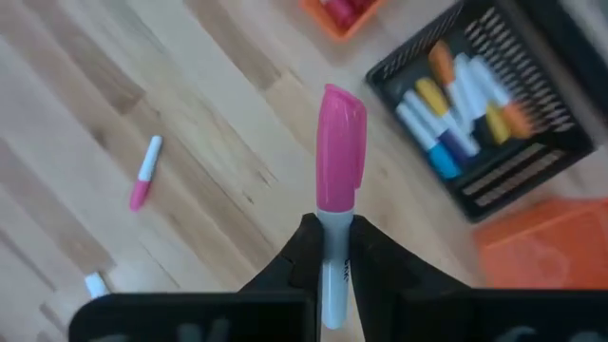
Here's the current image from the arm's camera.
Along the viewing direction, how far away is the black basket at x=494, y=105, in millimetres? A rough figure will do.
Answer: 272 mm
The pink marker at x=337, y=180 or pixel x=475, y=137: which one is farther away from the camera?
Answer: Pixel x=475, y=137
Which object, pixel x=265, y=262 or pixel x=360, y=307, has more distance to the camera?
Answer: Pixel x=265, y=262
Check: pixel x=380, y=37 nearer than 100 mm to camera?
Answer: No
What distance separates pixel x=111, y=113 from the camera, in millimetres? A rough figure will do.
Answer: 333 mm
